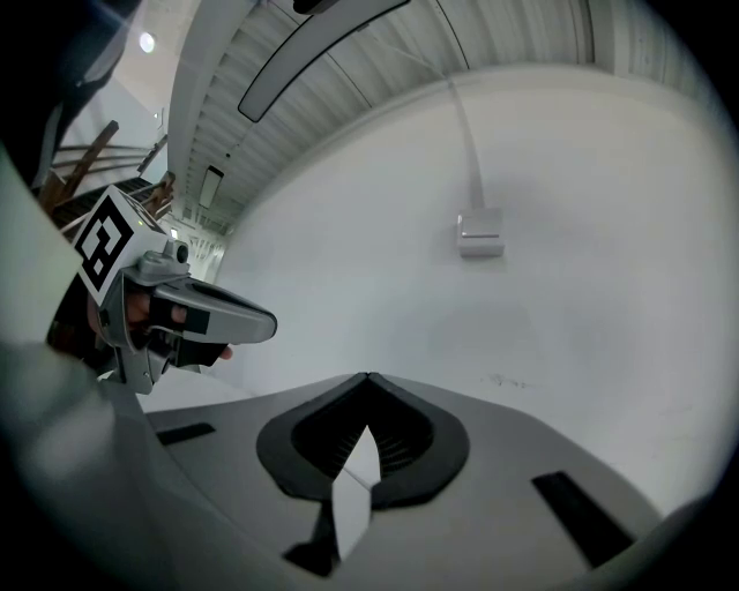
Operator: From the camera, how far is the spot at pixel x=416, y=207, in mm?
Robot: 411 millimeters
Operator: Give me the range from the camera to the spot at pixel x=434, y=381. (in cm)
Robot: 28.6 centimeters
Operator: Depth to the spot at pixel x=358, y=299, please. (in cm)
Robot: 43.4 centimeters
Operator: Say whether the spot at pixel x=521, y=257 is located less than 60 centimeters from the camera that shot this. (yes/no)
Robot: yes
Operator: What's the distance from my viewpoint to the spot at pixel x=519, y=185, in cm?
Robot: 27.4 centimeters
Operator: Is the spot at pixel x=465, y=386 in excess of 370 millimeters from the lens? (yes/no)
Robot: no
